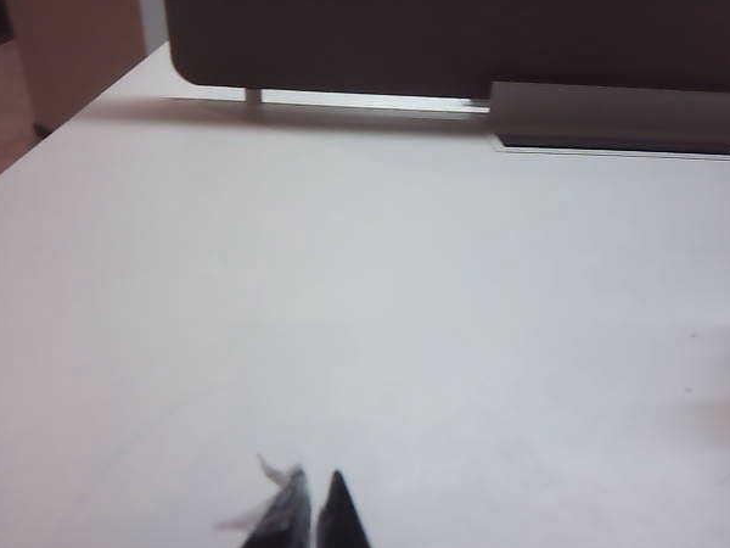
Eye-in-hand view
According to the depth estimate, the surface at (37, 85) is 83.3 in from the camera.
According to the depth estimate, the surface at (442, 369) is 13.0 in from the camera.
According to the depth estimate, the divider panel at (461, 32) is 27.6 in from the camera.
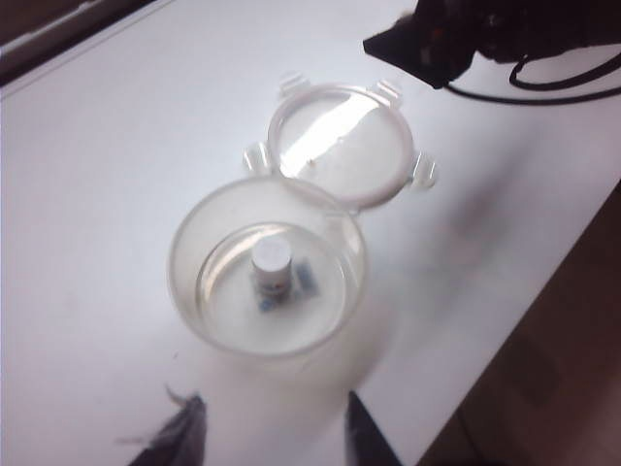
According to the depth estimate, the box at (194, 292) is 15.8 in from the camera.
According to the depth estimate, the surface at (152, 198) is 17.2 in from the camera.
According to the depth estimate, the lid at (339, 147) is 18.8 in from the camera.
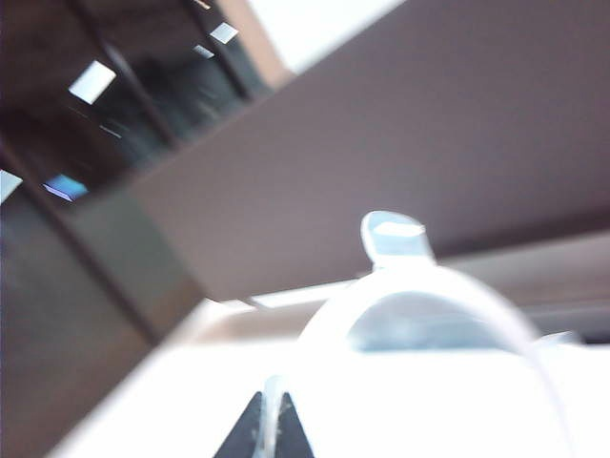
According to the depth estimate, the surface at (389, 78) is 17.6 in from the camera.
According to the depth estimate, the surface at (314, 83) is 19.3 in from the camera.
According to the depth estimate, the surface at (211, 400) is 24.9 in from the camera.
